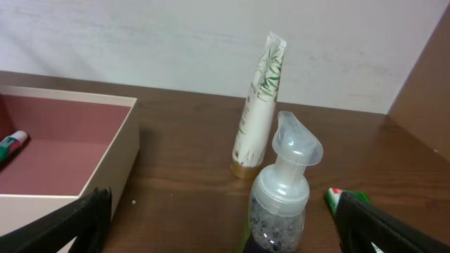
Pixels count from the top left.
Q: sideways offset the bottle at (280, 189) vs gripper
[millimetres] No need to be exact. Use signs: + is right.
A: +41
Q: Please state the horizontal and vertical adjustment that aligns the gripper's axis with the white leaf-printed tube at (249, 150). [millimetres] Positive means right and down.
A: [+36, +96]
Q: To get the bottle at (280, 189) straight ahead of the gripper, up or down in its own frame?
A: down
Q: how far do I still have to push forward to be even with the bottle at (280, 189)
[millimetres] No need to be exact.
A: 60
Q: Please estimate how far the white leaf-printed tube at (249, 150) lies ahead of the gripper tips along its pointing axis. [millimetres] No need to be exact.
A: 211
